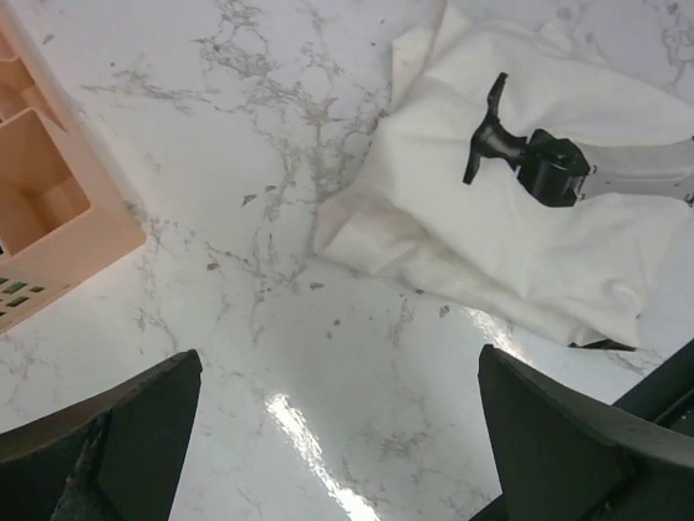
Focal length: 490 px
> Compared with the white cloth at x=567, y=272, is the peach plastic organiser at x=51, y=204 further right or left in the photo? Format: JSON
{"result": "left"}
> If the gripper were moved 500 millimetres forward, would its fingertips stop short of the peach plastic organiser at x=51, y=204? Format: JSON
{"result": false}
